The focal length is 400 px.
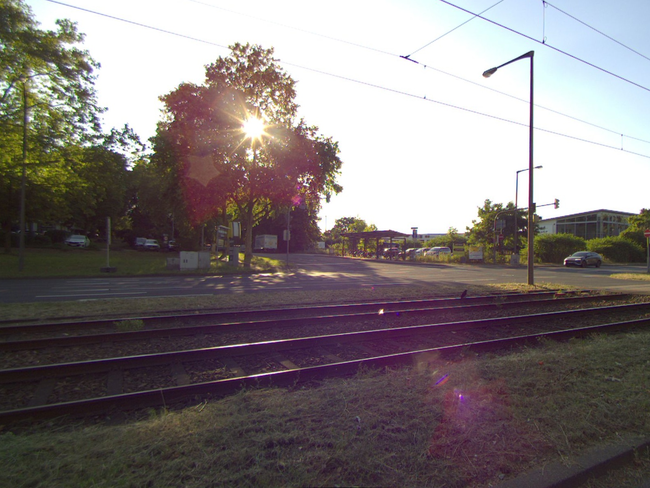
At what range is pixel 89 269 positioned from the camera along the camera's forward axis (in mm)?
24601

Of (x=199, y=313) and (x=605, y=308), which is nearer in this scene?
(x=199, y=313)

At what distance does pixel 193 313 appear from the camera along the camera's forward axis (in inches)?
352

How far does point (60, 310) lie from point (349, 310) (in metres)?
6.35

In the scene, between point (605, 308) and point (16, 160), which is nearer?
point (605, 308)

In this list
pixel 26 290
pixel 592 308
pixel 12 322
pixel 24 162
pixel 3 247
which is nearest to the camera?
pixel 12 322

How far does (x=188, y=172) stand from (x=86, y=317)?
22.1m

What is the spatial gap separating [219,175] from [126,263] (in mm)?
8917

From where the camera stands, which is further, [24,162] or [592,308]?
[24,162]

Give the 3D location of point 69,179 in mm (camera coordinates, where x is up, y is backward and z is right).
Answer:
(4495, -30184, -18573)

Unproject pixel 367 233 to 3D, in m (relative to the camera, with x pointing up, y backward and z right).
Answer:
(1.45, -58.09, 6.21)

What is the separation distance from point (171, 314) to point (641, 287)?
17.1 m

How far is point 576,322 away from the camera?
851 cm

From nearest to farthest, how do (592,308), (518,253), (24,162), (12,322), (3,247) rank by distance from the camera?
(12,322) < (592,308) < (24,162) < (3,247) < (518,253)

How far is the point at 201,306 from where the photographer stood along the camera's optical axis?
9.74 m

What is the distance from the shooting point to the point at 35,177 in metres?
28.8

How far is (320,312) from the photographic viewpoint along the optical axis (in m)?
9.85

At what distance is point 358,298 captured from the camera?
38.4 ft

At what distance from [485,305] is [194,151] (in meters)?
24.9

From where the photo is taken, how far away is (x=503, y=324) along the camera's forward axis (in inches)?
324

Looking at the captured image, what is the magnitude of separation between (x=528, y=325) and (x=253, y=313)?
6051 millimetres

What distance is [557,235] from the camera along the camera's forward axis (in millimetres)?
48949

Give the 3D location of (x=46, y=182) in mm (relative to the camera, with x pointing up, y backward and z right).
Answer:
(4344, -30509, -20417)
